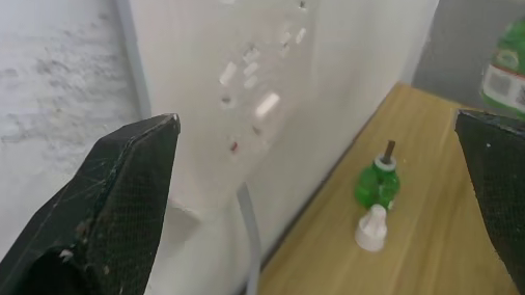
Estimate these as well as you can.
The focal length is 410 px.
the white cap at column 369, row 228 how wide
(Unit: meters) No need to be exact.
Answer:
Approx. 0.03 meters
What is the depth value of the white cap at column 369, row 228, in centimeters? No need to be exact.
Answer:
Approx. 37 centimeters
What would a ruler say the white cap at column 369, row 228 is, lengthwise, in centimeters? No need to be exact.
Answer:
Approx. 4 centimeters
